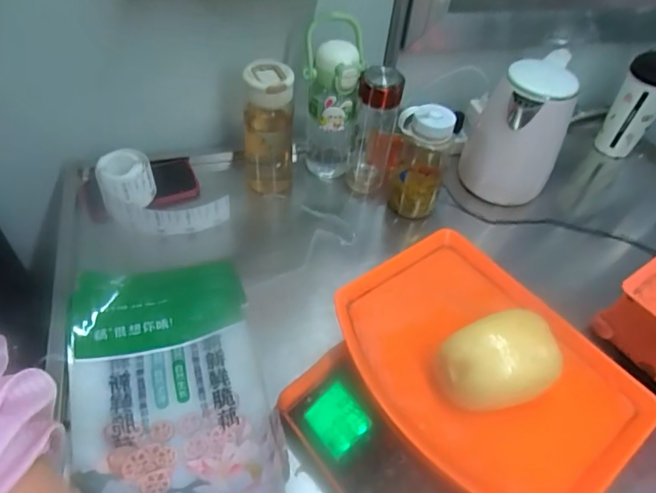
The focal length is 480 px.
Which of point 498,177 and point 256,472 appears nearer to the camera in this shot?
point 256,472

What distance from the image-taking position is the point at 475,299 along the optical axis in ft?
1.749

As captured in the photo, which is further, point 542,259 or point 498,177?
point 542,259

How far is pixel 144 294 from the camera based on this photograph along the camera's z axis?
62.3 centimetres

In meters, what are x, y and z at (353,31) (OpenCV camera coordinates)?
(0.038, -0.317, 0.706)

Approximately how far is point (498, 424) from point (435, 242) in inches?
8.72

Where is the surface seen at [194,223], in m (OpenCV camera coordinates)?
(-0.197, -0.034, 0.704)

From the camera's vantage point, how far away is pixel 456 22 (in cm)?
80.4

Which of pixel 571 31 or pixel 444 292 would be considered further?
pixel 571 31

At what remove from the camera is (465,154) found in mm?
839

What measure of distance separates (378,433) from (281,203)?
1.399 feet

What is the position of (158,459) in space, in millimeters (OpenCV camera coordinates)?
(-176, 222, 497)

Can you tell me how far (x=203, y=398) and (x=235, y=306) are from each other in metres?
0.129

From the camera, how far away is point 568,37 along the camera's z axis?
865mm

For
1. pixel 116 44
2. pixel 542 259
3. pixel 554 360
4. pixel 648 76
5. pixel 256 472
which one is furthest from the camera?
pixel 542 259

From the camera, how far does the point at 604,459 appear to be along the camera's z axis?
16.56 inches

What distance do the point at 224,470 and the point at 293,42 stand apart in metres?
0.601

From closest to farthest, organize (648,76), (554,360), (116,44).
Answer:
(554,360), (116,44), (648,76)

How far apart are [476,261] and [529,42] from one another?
1.679 feet

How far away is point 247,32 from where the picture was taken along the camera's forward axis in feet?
2.242

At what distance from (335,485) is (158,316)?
0.969 feet

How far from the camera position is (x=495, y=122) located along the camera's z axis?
29.15 inches

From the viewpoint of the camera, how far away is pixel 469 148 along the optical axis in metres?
0.829
